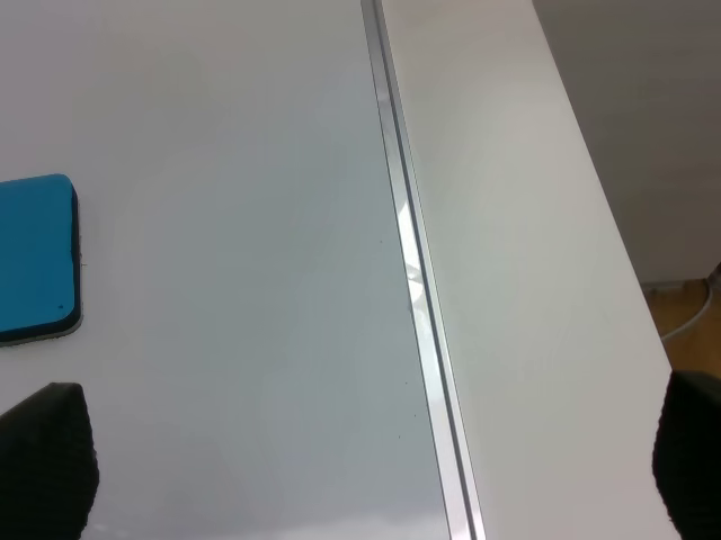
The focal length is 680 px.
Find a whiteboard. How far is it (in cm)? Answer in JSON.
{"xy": [225, 225], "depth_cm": 43.9}
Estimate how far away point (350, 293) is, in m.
0.41
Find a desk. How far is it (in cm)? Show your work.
Pixel: (508, 225)
Endpoints: (436, 286), (626, 253)
Span in the image = √((626 - 436)² + (286 - 253)²) = 193 px
Physical span ≈ 12.4 cm
Distance = focal length × physical span / span in the image = 680 × 12.4 / 193 = 43.7 cm
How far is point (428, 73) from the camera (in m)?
0.54
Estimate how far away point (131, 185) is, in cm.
46.0
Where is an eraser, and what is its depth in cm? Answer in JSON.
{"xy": [35, 257], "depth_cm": 40.9}
